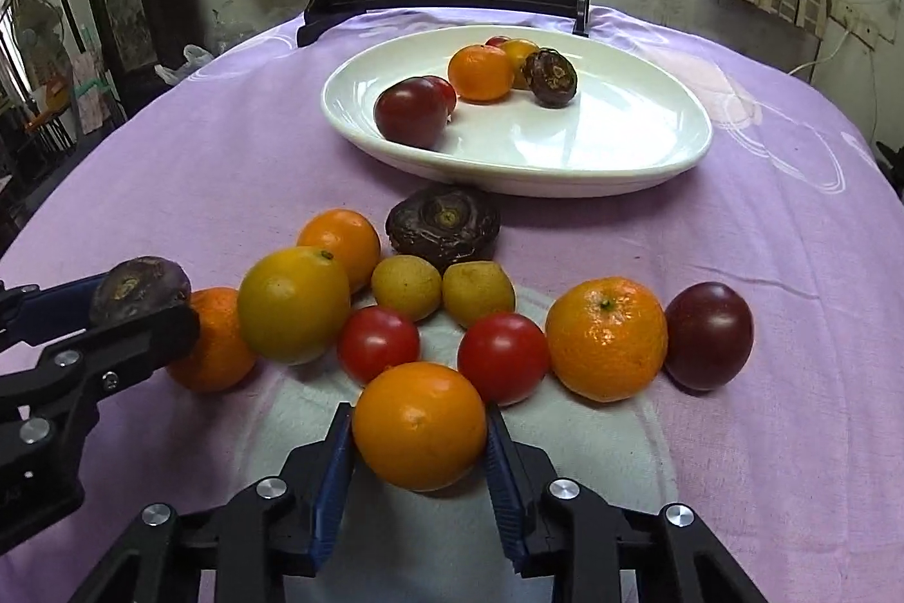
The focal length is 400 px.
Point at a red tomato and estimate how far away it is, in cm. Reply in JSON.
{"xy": [505, 353], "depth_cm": 11.6}
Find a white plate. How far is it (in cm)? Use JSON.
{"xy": [633, 129], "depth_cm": 21.4}
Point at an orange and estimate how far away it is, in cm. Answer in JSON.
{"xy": [604, 330], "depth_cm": 11.2}
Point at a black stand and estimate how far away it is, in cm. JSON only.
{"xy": [333, 4], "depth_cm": 41.9}
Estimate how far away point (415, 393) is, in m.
0.101
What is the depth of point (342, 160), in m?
0.221
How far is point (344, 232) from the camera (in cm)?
14.7
